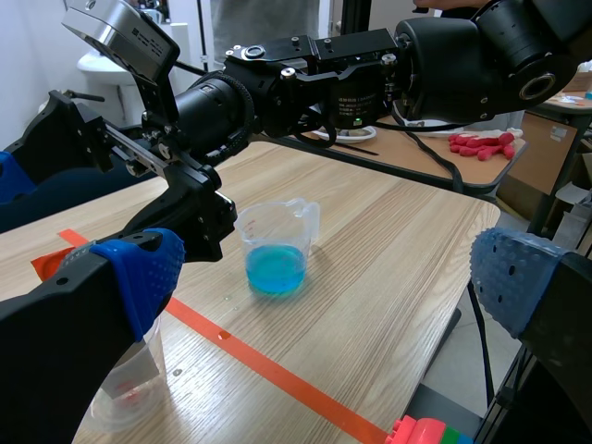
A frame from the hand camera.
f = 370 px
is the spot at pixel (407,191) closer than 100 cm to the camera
yes
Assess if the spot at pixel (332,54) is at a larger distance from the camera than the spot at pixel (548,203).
no
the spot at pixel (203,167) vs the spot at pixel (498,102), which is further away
the spot at pixel (498,102)
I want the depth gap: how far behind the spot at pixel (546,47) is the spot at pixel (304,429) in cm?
~6.2 cm
